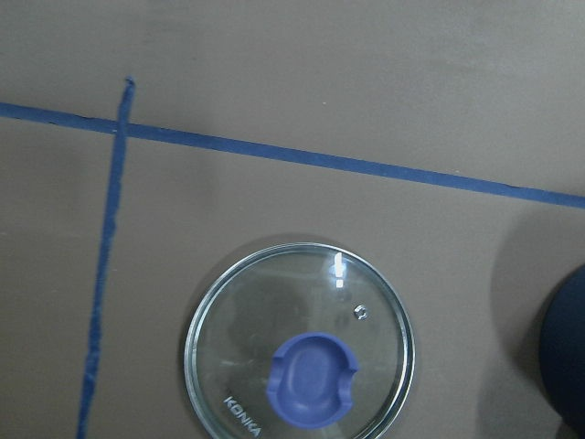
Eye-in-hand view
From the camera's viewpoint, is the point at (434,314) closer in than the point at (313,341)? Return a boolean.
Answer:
False
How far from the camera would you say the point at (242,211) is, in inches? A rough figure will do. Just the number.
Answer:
13
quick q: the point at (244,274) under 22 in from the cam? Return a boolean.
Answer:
True
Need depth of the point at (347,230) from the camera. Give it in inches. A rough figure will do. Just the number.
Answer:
13
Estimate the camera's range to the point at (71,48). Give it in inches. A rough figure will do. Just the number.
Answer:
12
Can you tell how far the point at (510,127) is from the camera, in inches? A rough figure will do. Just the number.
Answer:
14
